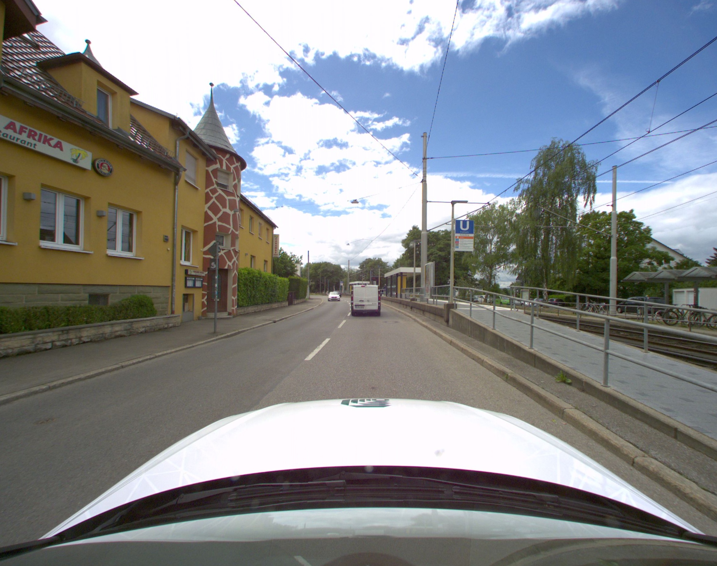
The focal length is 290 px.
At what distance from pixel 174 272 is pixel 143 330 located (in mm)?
2766

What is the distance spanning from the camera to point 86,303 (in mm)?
8701

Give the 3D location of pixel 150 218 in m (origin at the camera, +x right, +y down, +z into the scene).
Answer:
(-7.43, -2.27, 10.64)

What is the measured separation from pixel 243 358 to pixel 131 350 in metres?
3.02

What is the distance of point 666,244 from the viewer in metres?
43.2

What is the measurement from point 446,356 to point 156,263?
10.6 metres

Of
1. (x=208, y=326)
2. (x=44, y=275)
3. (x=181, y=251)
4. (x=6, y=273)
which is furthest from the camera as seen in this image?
(x=181, y=251)

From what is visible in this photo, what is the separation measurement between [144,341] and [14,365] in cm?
278

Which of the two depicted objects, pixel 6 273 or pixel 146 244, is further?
pixel 146 244

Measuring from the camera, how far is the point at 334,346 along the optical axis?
8.10m

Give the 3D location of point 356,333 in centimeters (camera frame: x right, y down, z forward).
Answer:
(-6, 180, 1066)

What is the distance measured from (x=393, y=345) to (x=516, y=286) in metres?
5.47

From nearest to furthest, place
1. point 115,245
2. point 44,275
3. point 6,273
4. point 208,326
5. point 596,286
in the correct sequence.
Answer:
point 6,273, point 44,275, point 115,245, point 208,326, point 596,286

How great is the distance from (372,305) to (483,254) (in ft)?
92.1

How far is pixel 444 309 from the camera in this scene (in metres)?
11.5

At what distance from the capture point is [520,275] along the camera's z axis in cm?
2704

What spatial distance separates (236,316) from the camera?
1547 centimetres

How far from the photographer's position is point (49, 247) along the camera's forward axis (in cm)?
777

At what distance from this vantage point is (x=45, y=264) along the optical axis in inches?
304

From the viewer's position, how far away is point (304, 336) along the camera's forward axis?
9.85 meters

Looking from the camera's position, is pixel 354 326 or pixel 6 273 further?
pixel 354 326

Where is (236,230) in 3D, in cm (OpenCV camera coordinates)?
(-632, -267, 1542)
